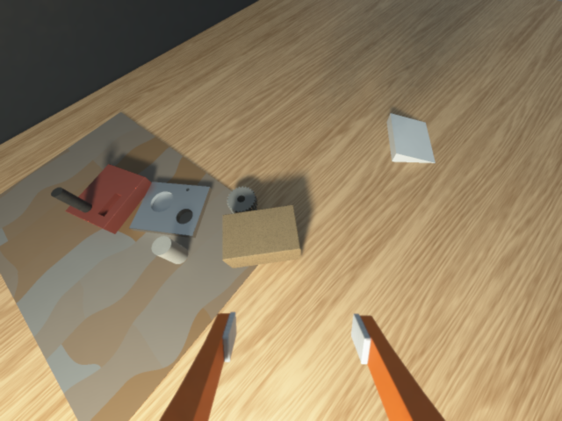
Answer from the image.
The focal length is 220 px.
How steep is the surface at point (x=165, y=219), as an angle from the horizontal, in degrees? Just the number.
0
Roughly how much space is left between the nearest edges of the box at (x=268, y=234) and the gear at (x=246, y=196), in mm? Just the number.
14
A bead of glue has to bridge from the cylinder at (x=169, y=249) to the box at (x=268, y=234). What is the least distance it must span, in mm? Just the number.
60
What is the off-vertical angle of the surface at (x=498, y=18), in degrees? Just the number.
90
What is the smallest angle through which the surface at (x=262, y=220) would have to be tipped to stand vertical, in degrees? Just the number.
90
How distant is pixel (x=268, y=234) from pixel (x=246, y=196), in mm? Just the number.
81
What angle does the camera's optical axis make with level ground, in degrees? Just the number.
63
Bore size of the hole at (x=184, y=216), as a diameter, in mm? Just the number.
24
